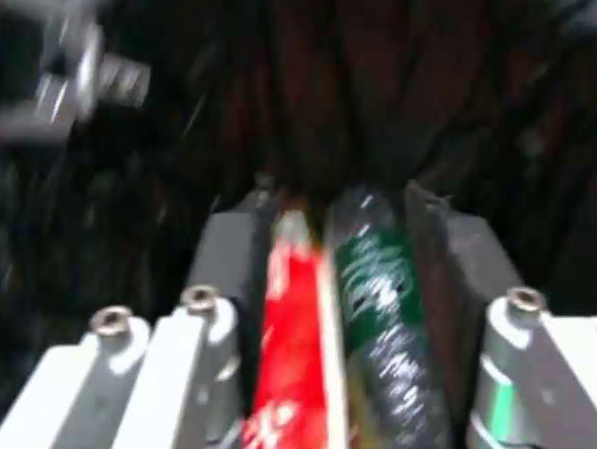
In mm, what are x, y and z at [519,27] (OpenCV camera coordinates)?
(105, -70, 201)

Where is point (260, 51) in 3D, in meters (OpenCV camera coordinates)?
(-0.021, -0.073, 0.243)

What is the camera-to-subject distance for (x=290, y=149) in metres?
0.280

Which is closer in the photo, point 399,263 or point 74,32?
point 74,32

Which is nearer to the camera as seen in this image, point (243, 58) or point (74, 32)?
point (74, 32)

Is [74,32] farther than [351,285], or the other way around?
[351,285]

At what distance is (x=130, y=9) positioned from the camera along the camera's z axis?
19.5 centimetres

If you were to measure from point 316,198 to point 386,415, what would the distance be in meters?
0.119

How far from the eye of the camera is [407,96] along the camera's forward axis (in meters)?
0.252

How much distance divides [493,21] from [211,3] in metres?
0.140

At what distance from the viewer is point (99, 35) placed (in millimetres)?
187

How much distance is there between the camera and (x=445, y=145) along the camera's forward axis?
0.254 metres

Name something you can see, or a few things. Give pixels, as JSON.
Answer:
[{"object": "wrapper", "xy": [290, 375]}]

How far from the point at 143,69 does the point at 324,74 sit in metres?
0.102

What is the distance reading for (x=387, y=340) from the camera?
253 mm

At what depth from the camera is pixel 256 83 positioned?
0.827 feet

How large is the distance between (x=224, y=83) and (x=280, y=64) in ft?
0.108

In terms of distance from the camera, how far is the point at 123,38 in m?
0.197
